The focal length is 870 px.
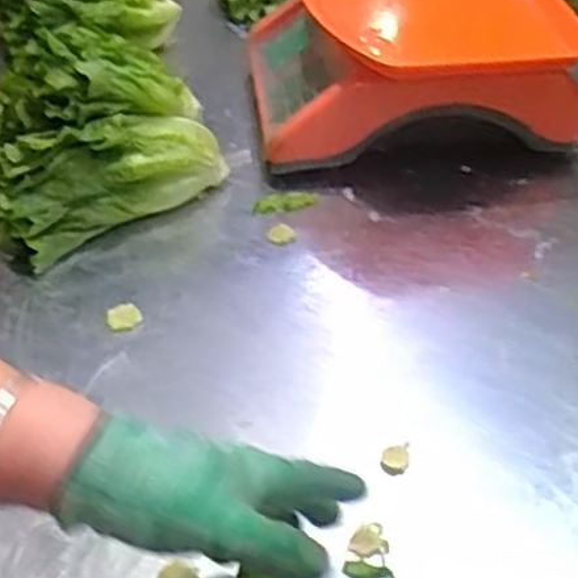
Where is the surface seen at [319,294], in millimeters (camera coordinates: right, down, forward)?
(24, 5, 681)

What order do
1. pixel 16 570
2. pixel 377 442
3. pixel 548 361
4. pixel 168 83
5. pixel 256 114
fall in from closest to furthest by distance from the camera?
1. pixel 16 570
2. pixel 377 442
3. pixel 548 361
4. pixel 168 83
5. pixel 256 114

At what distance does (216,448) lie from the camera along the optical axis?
397 millimetres

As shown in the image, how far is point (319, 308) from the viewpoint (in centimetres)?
67.0

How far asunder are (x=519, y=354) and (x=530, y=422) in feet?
0.225

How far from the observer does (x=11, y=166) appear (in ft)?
2.232

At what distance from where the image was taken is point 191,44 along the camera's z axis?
1.059m

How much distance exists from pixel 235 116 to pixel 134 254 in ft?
0.765

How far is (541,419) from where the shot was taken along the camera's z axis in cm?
57.3

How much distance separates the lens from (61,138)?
67.7 cm

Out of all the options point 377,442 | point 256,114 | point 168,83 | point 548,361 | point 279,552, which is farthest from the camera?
point 256,114

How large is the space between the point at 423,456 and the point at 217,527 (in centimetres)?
22.5

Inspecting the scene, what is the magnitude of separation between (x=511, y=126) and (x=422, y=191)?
9.9 cm

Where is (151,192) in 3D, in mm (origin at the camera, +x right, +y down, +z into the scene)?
(-114, -80, 733)

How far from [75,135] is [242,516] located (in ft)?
1.319

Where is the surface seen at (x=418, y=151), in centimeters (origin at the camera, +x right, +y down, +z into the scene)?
(12.1, -12.8, 80.9)

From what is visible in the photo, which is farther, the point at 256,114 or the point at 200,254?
the point at 256,114

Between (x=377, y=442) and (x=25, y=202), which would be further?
(x=25, y=202)

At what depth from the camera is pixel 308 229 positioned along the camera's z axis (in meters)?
0.740

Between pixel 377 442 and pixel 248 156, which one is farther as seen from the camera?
pixel 248 156

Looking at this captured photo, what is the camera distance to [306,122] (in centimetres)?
77.5

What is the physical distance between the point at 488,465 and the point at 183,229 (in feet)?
1.086

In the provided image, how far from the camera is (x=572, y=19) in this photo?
77.1 cm
